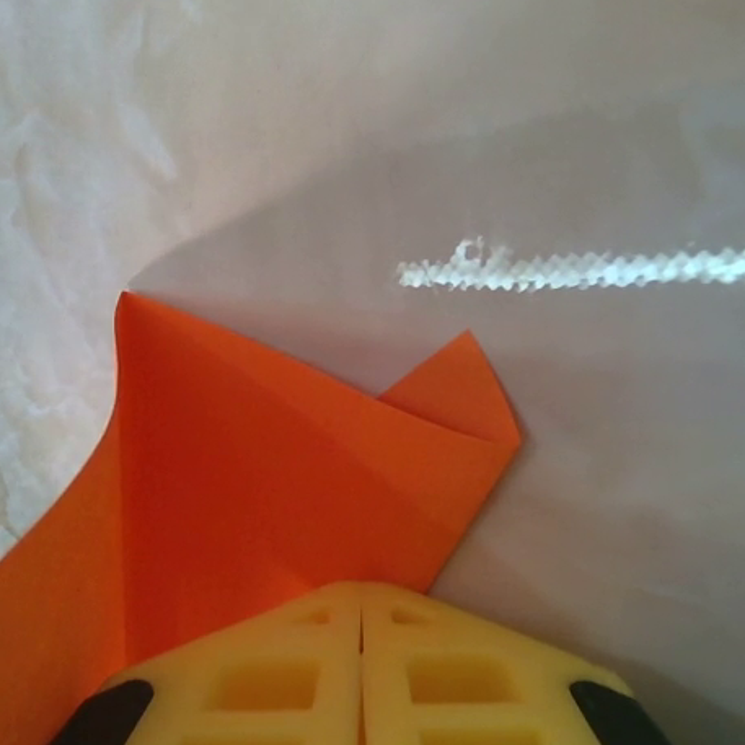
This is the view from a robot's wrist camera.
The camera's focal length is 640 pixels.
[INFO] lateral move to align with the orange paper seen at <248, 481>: 2 centimetres to the left
